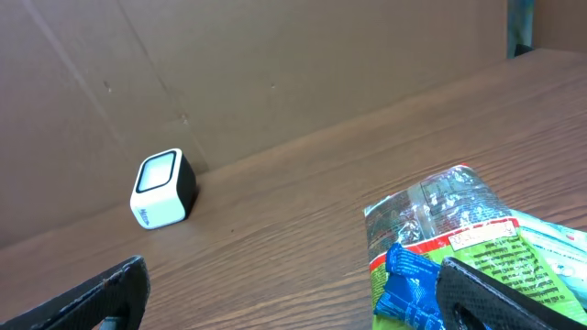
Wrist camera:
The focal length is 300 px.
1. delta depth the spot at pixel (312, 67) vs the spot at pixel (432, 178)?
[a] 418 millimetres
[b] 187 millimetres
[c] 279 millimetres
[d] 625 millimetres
[c] 279 millimetres
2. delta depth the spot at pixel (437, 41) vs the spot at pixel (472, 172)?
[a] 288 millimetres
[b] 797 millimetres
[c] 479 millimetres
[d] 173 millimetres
[a] 288 millimetres
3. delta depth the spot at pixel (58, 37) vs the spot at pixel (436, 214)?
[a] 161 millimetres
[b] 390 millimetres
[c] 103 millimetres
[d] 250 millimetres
[d] 250 millimetres
